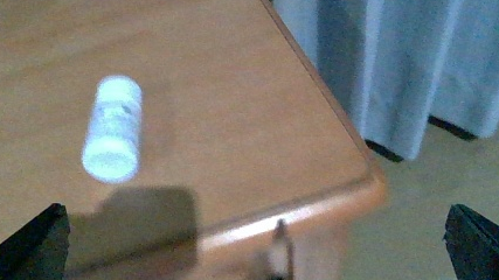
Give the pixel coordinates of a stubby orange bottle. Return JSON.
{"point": null}

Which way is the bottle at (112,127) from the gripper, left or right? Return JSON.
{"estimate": "left"}

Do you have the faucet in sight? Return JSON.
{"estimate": false}

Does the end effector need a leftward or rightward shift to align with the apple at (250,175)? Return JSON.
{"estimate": null}

